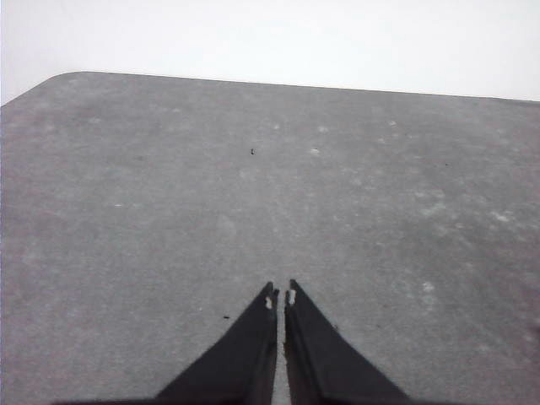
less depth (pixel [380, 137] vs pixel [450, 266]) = Pixel [450, 266].
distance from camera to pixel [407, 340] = 0.249 m.
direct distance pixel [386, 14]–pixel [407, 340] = 0.565 m.
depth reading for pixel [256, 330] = 0.092 m.
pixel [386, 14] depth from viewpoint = 0.638 m.
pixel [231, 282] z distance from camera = 0.280 m.
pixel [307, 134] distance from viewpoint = 0.521 m.
